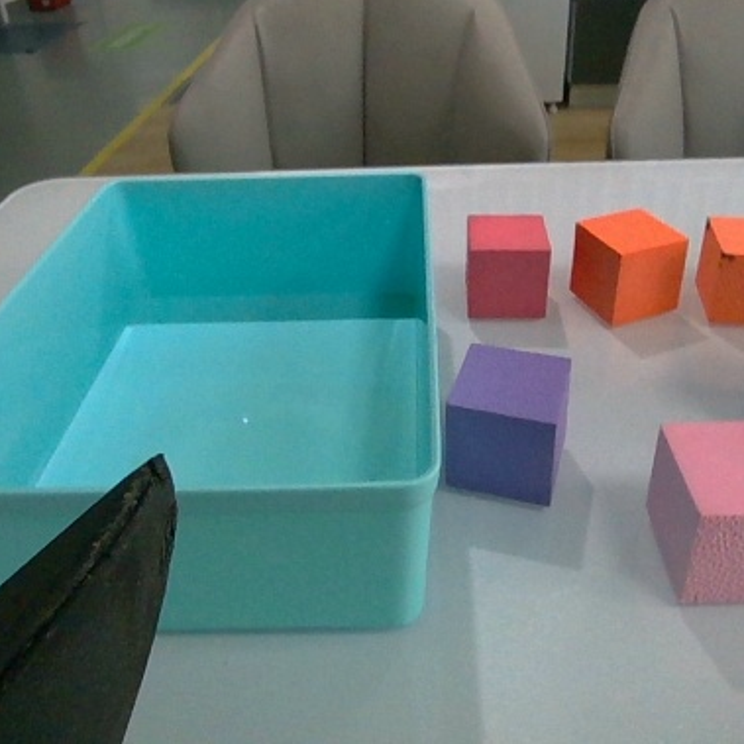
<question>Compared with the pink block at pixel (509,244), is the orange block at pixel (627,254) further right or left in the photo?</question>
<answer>Right.</answer>
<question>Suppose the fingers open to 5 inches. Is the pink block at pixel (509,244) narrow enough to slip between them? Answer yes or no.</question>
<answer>Yes.</answer>
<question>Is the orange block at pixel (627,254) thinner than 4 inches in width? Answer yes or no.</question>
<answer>Yes.</answer>
